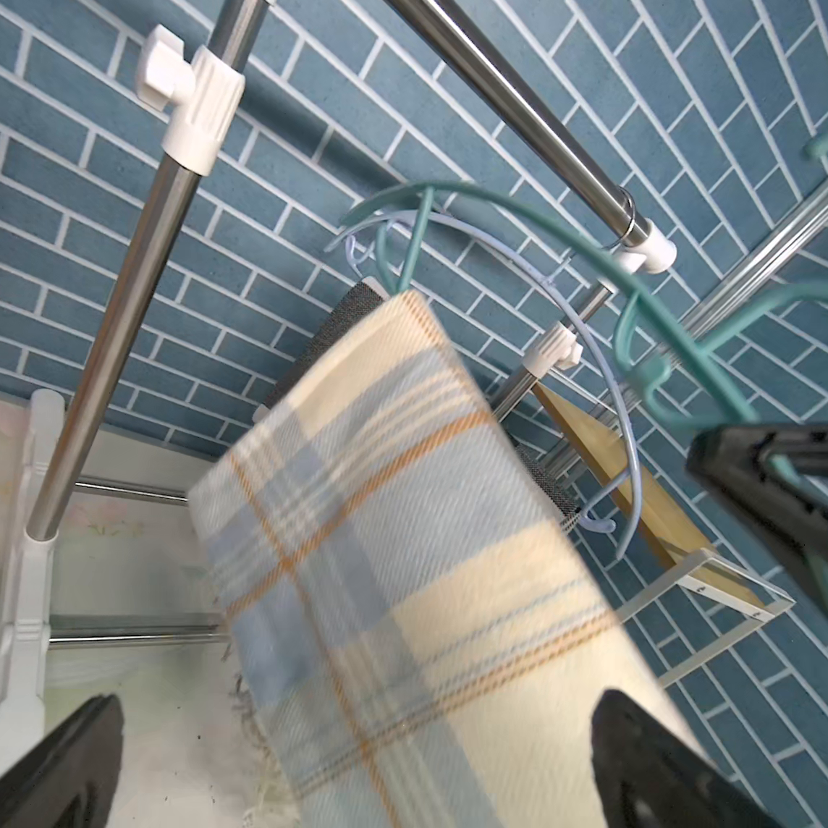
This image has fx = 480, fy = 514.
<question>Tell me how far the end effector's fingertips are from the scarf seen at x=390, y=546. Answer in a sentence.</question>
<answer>The scarf seen at x=390, y=546 sits 0.134 m from the gripper's fingertips.</answer>
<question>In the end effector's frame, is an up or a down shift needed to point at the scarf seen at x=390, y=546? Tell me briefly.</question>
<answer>It's down.</answer>
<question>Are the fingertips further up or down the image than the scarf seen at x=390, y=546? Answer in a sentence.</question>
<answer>In the image, the fingertips appear further down.</answer>
